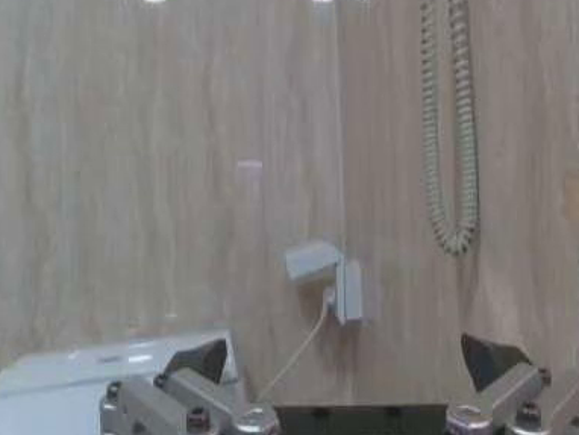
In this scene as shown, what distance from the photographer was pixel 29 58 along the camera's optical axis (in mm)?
1122

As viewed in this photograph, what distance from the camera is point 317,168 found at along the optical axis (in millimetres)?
1154

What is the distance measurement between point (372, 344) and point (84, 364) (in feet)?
1.693

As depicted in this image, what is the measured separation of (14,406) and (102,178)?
0.439 metres

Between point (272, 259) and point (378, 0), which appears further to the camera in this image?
point (272, 259)

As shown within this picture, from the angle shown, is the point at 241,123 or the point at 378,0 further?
the point at 241,123

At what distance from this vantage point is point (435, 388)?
619 millimetres

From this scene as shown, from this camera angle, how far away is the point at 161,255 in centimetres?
112.7

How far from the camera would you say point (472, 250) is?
0.506 metres

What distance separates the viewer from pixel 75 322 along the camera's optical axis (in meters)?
1.110

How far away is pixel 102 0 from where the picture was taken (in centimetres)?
113.4

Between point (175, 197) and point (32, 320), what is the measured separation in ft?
1.167

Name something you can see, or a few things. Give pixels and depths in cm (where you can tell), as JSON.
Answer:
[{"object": "coiled cord", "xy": [452, 88]}, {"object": "small wall socket box", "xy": [349, 291], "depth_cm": 100.9}]

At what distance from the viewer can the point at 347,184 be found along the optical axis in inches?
43.92

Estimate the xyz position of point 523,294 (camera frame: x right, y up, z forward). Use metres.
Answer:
(0.204, -0.051, 0.413)

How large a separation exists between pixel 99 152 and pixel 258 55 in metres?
0.388

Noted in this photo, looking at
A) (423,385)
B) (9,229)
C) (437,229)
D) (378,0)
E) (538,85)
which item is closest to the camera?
(538,85)

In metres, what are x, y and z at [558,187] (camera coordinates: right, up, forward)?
(0.207, 0.017, 0.362)
